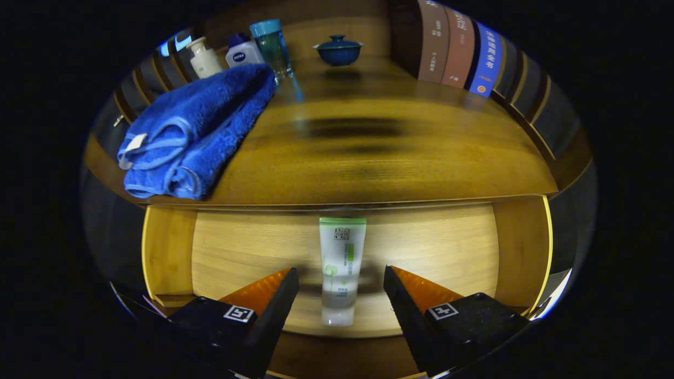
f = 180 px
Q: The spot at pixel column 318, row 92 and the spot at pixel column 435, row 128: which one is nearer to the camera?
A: the spot at pixel column 435, row 128
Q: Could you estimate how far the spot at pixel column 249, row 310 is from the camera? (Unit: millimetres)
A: approx. 60 millimetres
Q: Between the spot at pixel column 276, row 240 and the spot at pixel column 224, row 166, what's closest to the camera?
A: the spot at pixel column 224, row 166
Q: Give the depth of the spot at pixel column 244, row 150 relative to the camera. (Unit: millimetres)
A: approx. 135 millimetres
